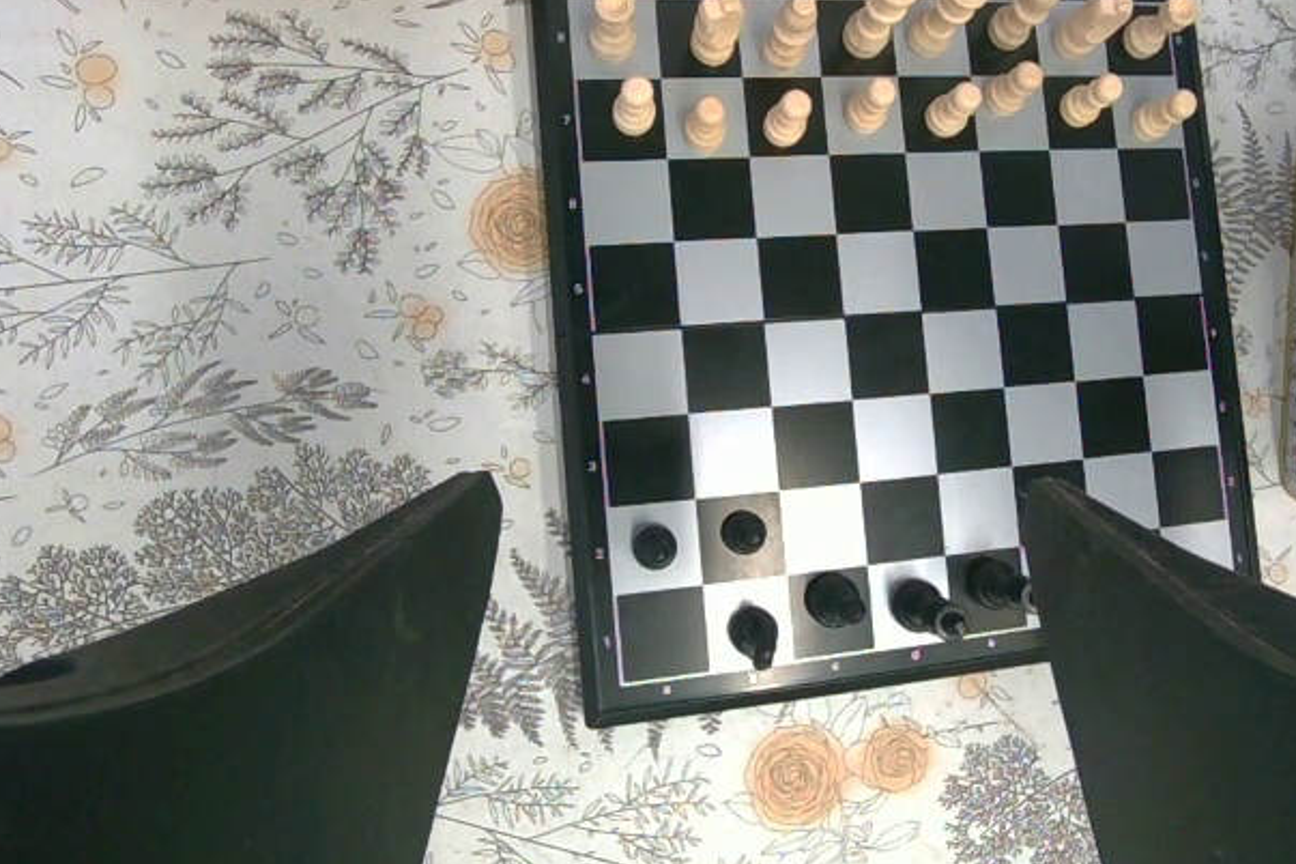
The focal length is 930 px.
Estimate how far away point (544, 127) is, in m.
0.34
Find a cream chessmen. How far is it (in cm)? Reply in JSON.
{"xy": [1144, 37], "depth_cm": 38.5}
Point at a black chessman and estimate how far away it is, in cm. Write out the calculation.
Pixel: (929, 615)
Endpoints: (899, 589), (957, 638)
Apparent size = sqrt((957 - 899)^2 + (638 - 589)^2) = 76 px
Real size ≈ 2.8 cm
Distance from the camera = focal length * real size / apparent size = 930 * 2.8 / 76 = 34.3 cm
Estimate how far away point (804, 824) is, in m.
0.36
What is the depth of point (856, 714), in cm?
36.4
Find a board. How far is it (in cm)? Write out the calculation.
Pixel: (890, 321)
Endpoints: (558, 346), (1223, 285)
Apparent size = sqrt((1223 - 558)^2 + (346 - 285)^2) = 668 px
Real size ≈ 27.7 cm
Distance from the camera = focal length * real size / apparent size = 930 * 27.7 / 668 = 38.6 cm
